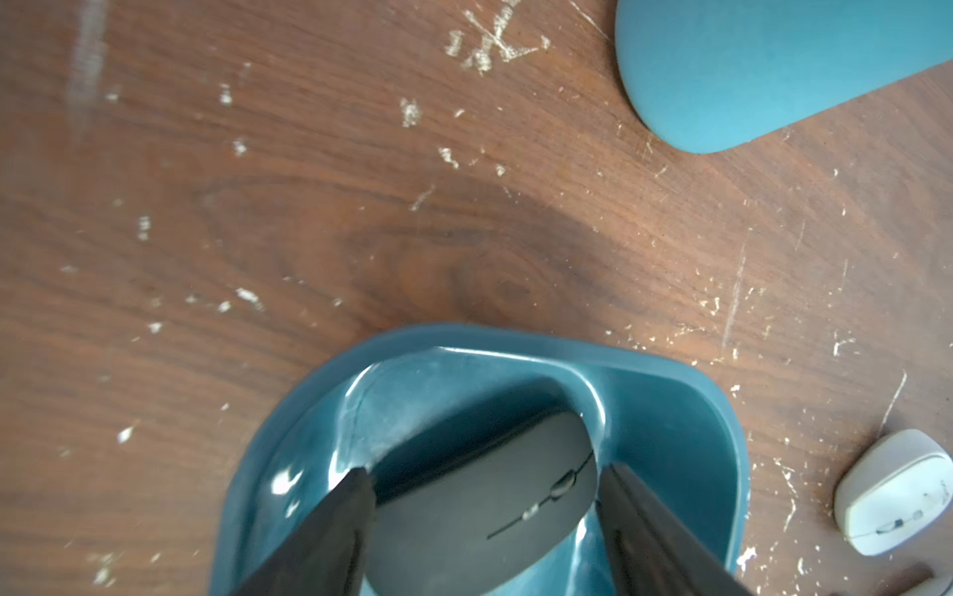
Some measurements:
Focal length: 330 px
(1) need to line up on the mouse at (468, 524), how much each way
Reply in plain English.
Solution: The planar move that aligns the end effector with the mouse at (468, 524) is 0.4 cm left and 4.5 cm down.
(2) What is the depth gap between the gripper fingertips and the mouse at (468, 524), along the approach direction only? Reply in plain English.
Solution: Along where the gripper points, the separation between its tips and the mouse at (468, 524) is 1.5 cm.
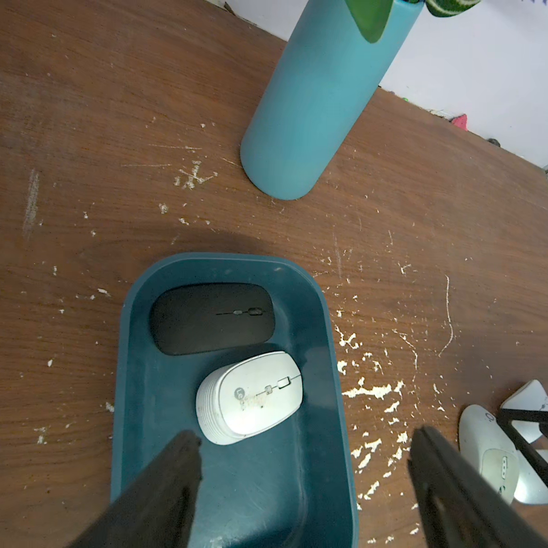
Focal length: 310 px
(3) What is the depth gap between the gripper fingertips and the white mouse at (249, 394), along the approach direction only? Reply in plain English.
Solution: Along where the gripper points, the separation between its tips and the white mouse at (249, 394) is 12.1 cm.
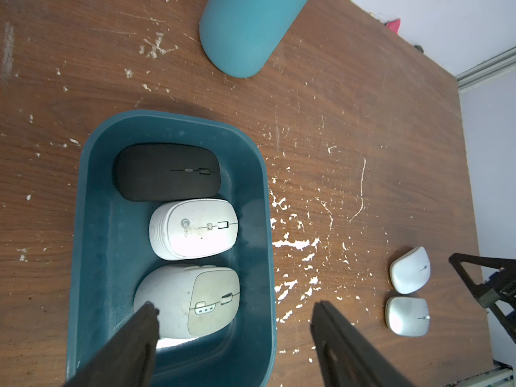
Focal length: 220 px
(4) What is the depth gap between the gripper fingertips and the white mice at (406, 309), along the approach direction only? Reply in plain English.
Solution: Along where the gripper points, the separation between its tips and the white mice at (406, 309) is 17.5 cm.
